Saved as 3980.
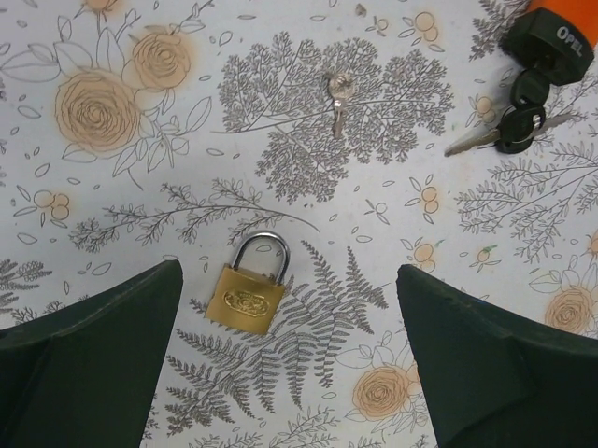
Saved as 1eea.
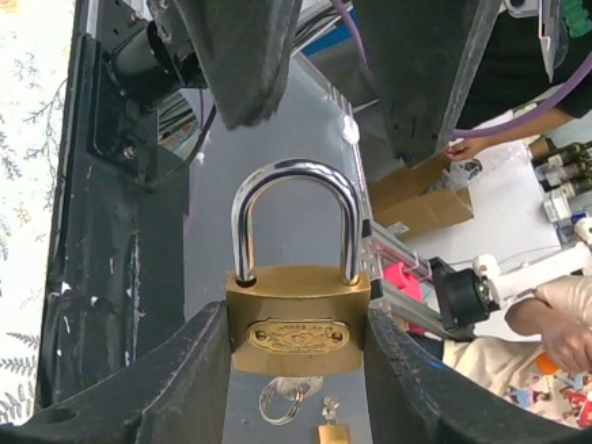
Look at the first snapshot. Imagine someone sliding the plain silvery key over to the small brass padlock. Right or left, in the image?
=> Left.
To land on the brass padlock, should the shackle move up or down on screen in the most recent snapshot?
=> Down.
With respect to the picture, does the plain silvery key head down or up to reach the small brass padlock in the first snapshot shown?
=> Down.
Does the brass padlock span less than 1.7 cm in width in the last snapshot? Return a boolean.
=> False
